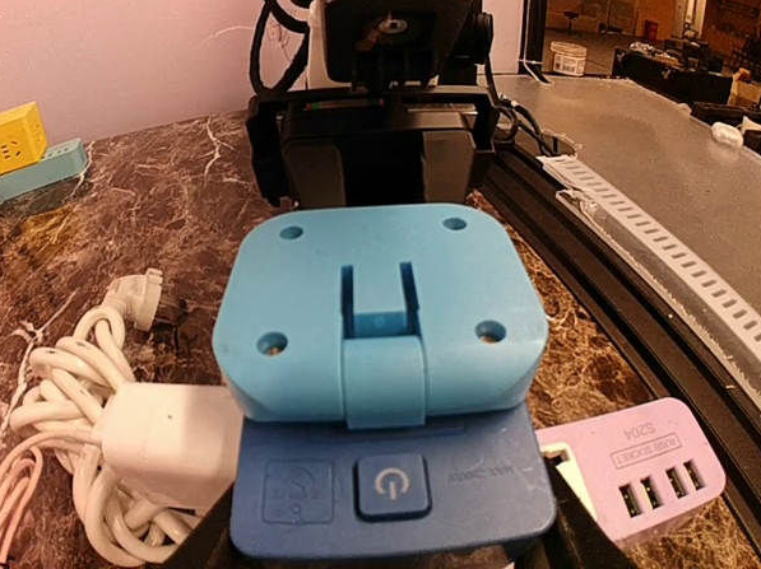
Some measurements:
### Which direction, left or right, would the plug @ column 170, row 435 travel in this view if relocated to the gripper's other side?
right

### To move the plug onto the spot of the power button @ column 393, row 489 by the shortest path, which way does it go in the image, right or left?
right

